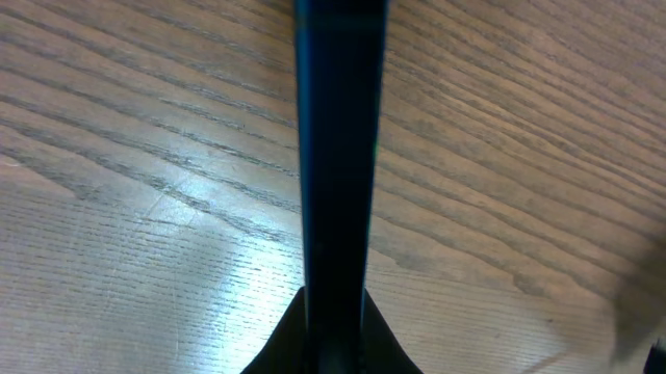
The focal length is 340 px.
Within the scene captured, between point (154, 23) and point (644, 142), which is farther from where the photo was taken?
point (644, 142)

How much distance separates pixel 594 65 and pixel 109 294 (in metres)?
0.269

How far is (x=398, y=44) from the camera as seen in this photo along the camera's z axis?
0.483ft

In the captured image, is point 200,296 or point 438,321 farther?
point 438,321

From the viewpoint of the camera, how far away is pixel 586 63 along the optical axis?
16.5 centimetres

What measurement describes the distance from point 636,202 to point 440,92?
0.150 m

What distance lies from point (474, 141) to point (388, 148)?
45mm

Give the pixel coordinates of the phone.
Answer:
(338, 156)

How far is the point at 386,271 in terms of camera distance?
19.2 cm

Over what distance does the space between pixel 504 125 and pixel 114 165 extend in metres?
0.185

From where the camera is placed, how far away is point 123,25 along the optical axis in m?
0.129

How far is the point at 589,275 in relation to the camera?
0.722 ft

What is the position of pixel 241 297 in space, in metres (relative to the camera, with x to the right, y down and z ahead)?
(-0.051, 0.060, 0.184)

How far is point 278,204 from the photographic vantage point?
0.167 m

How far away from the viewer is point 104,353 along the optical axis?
183 millimetres

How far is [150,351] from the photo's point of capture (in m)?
0.188

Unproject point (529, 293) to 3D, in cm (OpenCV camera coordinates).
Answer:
(12.5, 6.9, 21.7)

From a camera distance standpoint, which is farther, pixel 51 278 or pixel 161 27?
pixel 51 278
